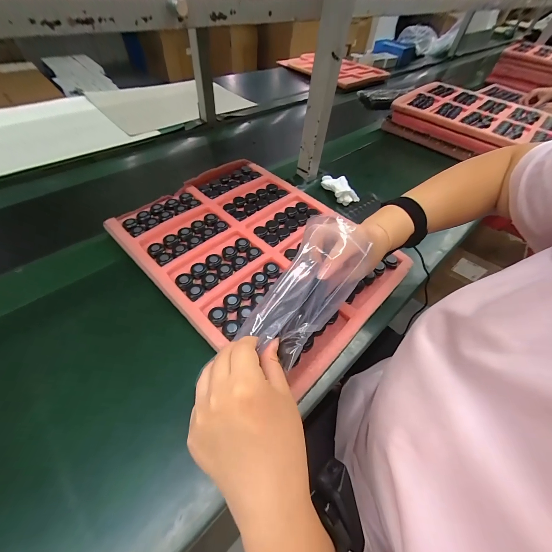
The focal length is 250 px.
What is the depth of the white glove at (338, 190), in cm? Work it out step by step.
Opposite edges: (325, 175), (346, 206)
Actual span ≈ 9.5 cm
Span in the image = √((346 - 325)² + (206 - 175)²) = 37 px
Distance from the camera = focal length × actual span / span in the image = 250 × 9.5 / 37 = 64.2 cm
